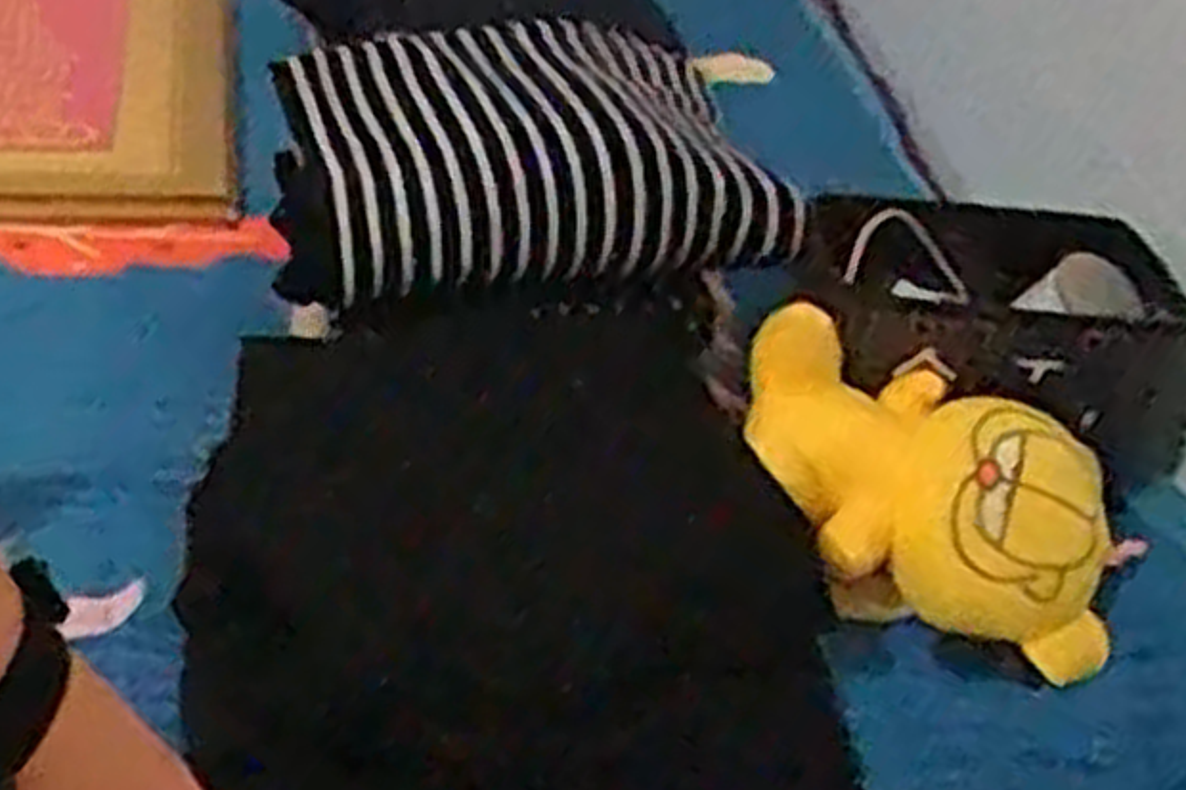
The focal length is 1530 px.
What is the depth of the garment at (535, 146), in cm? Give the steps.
Edge pixels: (276, 278), (805, 223)
Actual span ≈ 30.9 cm
Span in the image = √((805 - 276)² + (278 - 223)²) = 532 px
Distance = focal length · actual span / span in the image = 1530 · 30.9 / 532 = 88.9 cm
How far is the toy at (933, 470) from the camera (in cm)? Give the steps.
Edge pixels: (749, 385), (1121, 559)
Actual span ≈ 21.1 cm
Span in the image = √((1121 - 749)² + (559 - 385)²) = 411 px
Distance = focal length · actual span / span in the image = 1530 · 21.1 / 411 = 78.5 cm
